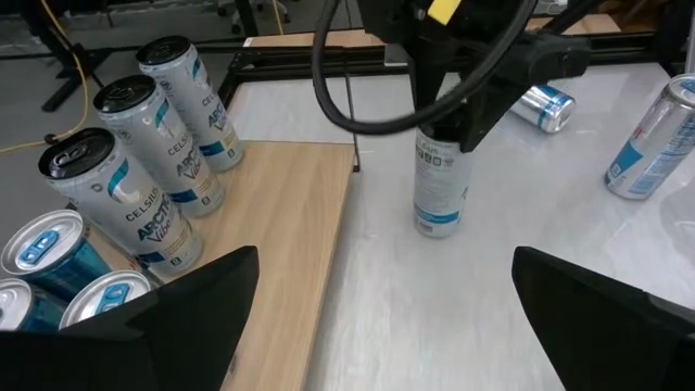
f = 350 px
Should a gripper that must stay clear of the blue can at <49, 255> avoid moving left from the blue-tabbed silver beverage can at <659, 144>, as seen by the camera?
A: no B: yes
B
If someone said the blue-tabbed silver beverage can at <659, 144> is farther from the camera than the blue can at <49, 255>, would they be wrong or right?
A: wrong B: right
B
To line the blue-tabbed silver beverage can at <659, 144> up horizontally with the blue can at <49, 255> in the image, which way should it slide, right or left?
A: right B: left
B
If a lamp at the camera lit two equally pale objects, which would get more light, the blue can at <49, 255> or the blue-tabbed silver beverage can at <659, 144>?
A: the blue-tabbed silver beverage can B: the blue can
B
